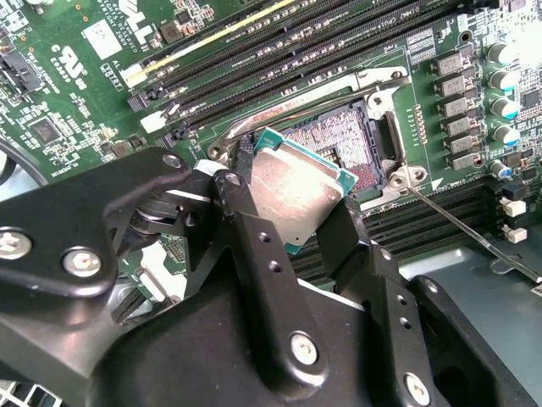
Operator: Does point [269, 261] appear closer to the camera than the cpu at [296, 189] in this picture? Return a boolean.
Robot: true
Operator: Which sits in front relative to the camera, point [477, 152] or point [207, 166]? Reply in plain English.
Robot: Point [477, 152] and point [207, 166] differ in depth, and the closer of them is point [207, 166].
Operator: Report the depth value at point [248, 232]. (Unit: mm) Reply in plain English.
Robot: Looking through the camera, point [248, 232] is about 88 mm away.
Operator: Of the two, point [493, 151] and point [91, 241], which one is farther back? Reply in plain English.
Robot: Of the two, point [493, 151] and point [91, 241], the farther is point [493, 151].
